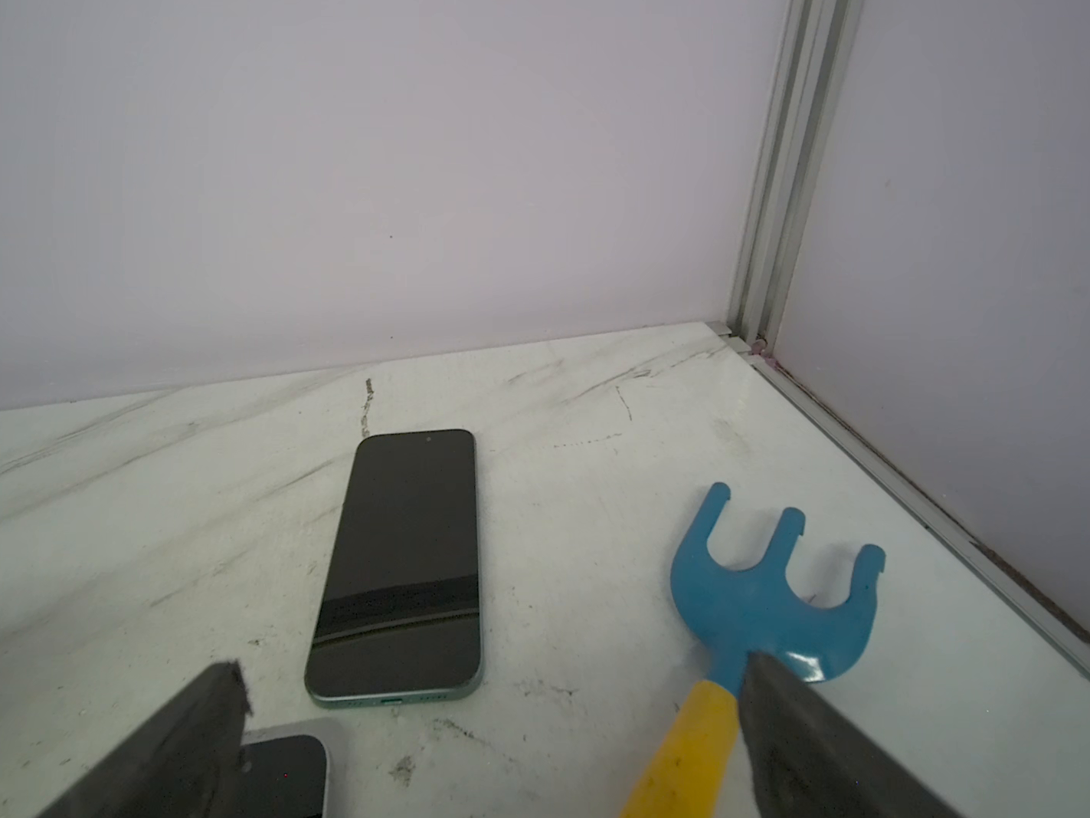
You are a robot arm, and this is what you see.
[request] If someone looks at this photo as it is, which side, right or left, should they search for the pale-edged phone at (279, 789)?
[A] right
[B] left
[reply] [B] left
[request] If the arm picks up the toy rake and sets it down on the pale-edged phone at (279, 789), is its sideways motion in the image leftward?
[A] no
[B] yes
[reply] [B] yes
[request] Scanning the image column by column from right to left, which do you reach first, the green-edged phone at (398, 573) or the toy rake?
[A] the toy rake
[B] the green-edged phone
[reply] [A] the toy rake
